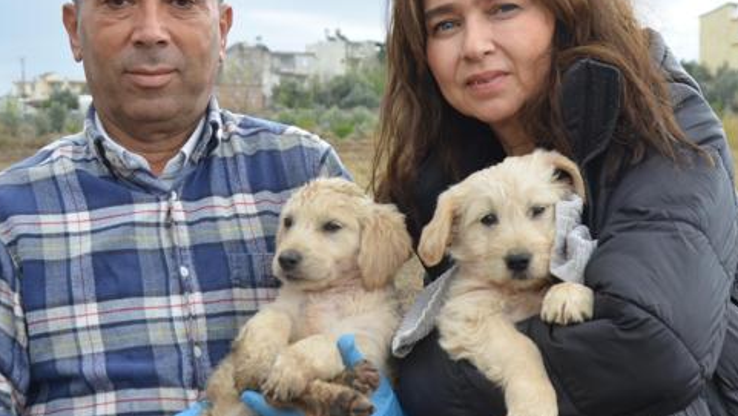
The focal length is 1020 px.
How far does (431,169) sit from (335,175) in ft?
1.28

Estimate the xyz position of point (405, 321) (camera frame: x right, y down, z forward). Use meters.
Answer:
(0.13, 0.39, 3.47)

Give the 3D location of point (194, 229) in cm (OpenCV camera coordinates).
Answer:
(-63, 8, 365)

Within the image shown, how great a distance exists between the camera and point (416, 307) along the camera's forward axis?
3.52 m

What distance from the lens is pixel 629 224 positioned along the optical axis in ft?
9.64

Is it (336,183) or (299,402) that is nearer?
(299,402)

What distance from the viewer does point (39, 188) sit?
11.6 ft

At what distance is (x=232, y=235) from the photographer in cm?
374

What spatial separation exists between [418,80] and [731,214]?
1.44 metres

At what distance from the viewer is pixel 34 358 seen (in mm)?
3437

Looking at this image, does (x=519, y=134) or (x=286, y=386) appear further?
(x=519, y=134)

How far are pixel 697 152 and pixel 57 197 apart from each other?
2.14 meters

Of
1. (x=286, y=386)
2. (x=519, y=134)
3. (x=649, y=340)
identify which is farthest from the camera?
(x=519, y=134)

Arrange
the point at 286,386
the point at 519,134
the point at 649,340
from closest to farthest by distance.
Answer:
the point at 649,340, the point at 286,386, the point at 519,134

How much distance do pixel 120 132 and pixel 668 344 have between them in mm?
2119

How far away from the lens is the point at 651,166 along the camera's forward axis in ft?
10.0

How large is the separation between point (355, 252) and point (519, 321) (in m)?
0.83

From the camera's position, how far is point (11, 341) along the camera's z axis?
3371mm

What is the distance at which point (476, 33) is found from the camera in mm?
3507

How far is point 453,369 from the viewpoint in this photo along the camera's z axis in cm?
318

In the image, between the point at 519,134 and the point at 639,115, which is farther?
the point at 519,134

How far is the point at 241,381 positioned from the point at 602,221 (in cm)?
127

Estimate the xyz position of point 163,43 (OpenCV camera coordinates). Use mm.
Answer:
(-725, -579, 3568)
